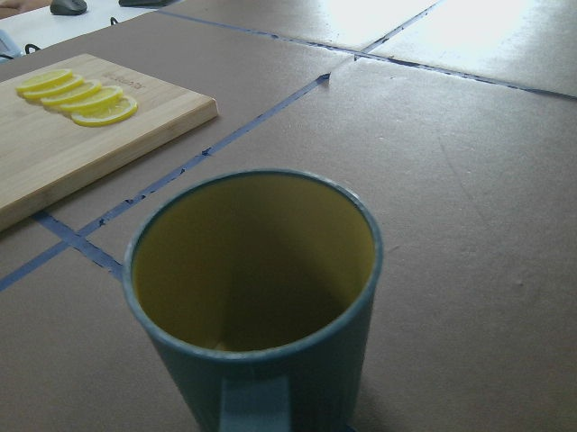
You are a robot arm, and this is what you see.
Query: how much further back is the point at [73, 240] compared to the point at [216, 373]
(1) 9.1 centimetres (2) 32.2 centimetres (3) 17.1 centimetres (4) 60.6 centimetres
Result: 3
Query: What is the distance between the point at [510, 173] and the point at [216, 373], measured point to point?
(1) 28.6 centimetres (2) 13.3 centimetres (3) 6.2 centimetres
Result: 1
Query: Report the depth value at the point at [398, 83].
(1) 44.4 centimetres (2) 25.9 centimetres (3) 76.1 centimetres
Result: 1
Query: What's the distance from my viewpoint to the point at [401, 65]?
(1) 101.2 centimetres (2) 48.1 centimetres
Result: 2
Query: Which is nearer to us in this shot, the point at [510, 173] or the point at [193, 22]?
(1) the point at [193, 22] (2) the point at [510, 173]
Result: 2
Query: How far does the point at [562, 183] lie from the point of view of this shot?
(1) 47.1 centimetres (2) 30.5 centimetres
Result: 2
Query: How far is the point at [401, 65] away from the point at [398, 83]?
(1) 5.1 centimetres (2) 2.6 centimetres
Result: 1
